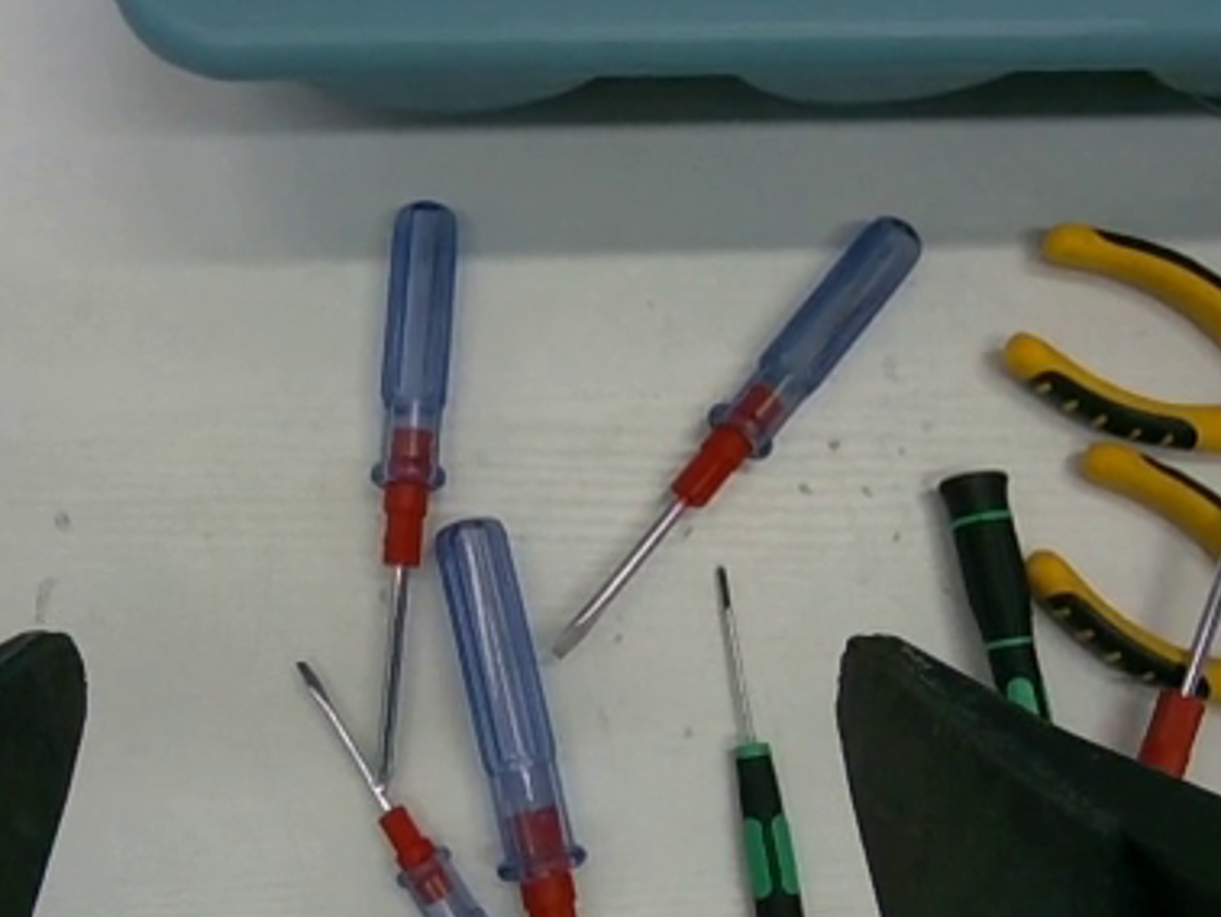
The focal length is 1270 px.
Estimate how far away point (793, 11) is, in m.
0.285
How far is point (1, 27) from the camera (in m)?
0.372
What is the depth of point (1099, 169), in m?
0.378
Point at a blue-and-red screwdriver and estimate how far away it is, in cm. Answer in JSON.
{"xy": [796, 363], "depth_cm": 34.9}
